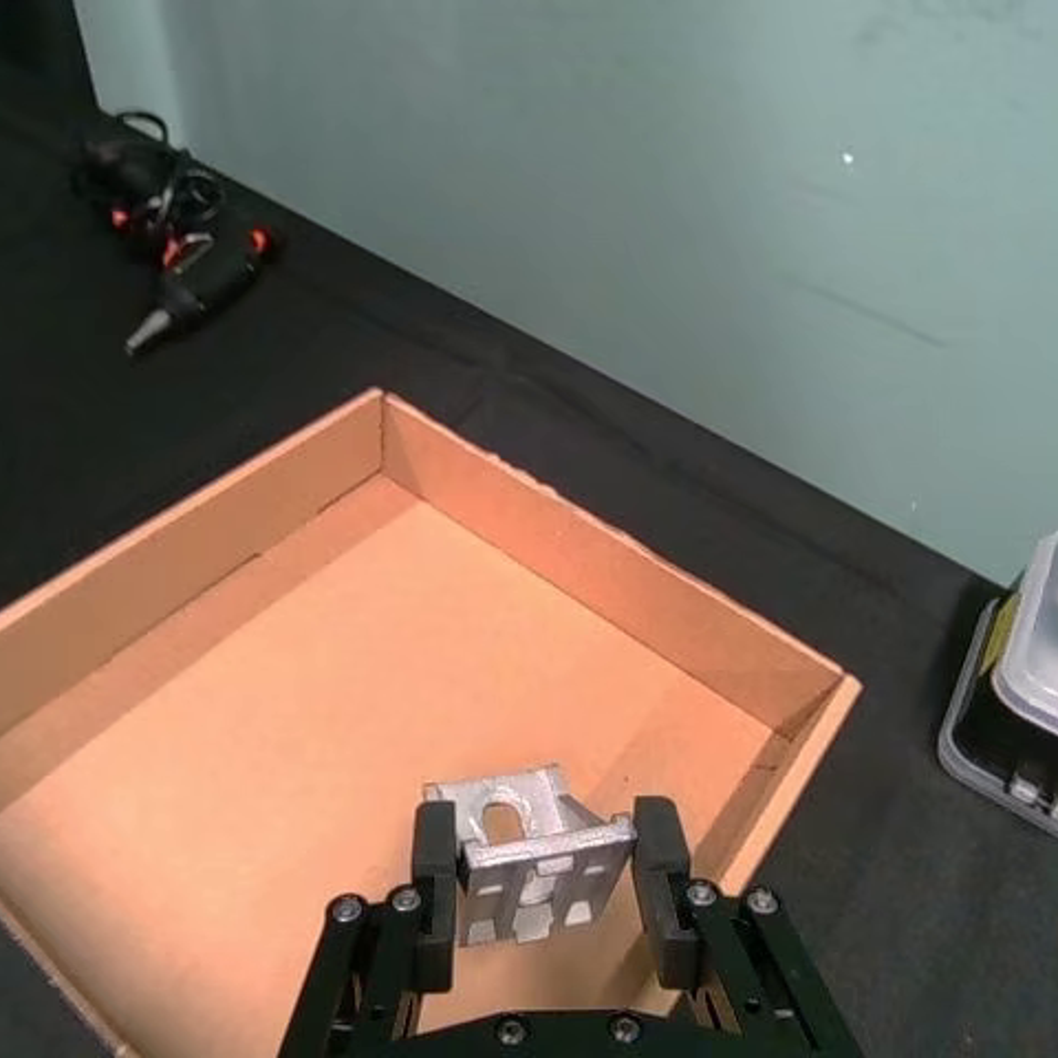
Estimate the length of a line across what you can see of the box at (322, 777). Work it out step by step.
Actual span ≈ 21.5 cm
Edge pixels: (31, 952), (674, 567)
Apparent span = √((674 - 31)² + (952 - 567)²) = 749 px
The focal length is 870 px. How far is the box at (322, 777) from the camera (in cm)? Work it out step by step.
Depth = focal length · actual span / apparent span = 870 · 21.5 / 749 = 25.0 cm
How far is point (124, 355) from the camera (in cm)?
39.8
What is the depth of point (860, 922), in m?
0.252
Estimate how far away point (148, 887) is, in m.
0.234
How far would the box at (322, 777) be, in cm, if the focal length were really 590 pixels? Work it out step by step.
Depth = focal length · actual span / apparent span = 590 · 21.5 / 749 = 16.9 cm
